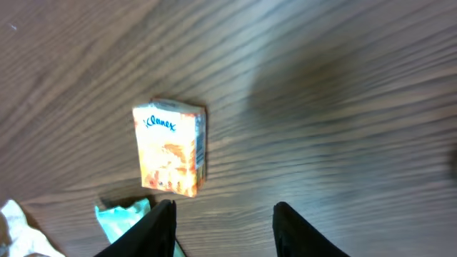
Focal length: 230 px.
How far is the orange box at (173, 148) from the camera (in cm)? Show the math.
Physical size: about 5.4 cm
Opposite edges: (138, 148), (205, 148)
Apparent size = 205 - 138 = 67 px
Depth = focal length * physical size / apparent size = 230 * 5.4 / 67 = 18.5 cm
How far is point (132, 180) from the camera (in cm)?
24.1
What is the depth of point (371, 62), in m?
0.15
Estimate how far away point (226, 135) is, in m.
0.19
